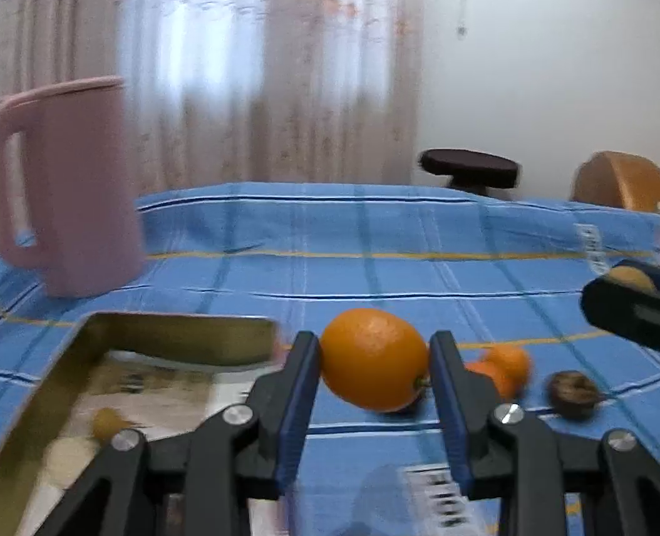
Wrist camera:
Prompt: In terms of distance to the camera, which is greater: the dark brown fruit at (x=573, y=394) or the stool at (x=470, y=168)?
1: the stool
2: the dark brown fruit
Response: 1: the stool

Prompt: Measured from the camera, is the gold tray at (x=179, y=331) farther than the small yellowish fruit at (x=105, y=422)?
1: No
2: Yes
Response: 2: Yes

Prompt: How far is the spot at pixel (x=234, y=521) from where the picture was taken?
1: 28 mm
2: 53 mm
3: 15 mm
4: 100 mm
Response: 2: 53 mm

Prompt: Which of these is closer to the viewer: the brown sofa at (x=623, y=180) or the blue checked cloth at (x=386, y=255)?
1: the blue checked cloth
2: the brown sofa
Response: 1: the blue checked cloth

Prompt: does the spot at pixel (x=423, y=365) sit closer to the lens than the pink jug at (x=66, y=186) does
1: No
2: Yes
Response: 2: Yes

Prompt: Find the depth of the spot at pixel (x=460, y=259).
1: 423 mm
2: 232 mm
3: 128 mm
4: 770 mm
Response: 1: 423 mm

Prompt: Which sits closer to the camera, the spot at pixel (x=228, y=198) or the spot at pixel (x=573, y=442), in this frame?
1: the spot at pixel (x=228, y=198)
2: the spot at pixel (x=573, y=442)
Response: 2: the spot at pixel (x=573, y=442)

